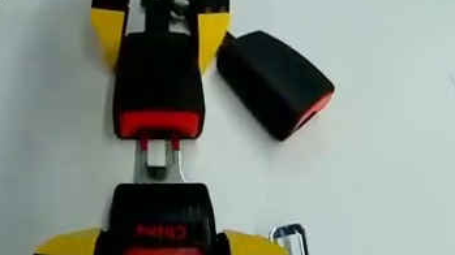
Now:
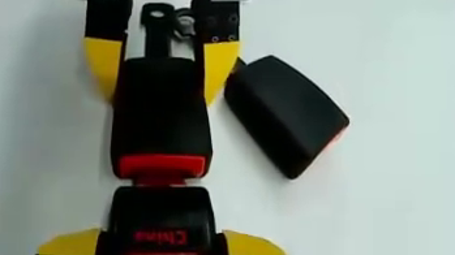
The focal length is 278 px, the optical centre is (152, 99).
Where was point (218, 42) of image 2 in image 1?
[210, 12]
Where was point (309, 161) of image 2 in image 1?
[297, 122]
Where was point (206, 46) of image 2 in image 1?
[200, 15]
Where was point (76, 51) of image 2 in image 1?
[80, 32]
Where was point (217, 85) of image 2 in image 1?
[209, 54]
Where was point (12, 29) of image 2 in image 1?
[20, 13]
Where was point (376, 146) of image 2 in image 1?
[366, 118]
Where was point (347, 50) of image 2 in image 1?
[337, 30]
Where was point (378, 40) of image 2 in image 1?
[369, 24]
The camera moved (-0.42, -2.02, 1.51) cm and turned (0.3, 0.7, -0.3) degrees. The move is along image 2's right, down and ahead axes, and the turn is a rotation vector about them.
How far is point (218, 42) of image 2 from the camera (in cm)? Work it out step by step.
In image 1: (210, 12)
Lens distortion: too large to triangulate
Depth ≈ 15.2 cm
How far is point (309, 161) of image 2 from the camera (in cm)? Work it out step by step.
In image 1: (297, 122)
Lens distortion: too large to triangulate
Depth ≈ 13.7 cm
